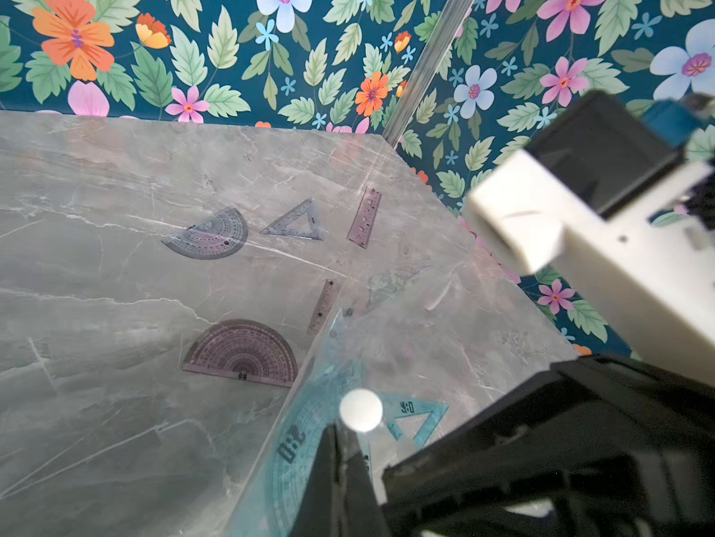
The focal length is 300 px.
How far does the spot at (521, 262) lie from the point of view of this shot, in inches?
3.6 inches.
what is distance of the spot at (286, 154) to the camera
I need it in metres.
0.503 metres.
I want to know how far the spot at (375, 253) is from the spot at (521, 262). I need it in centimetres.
35.8 centimetres.
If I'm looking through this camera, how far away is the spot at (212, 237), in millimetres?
336 millimetres.
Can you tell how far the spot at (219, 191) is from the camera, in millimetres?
385 millimetres.
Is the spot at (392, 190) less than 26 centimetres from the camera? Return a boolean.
False
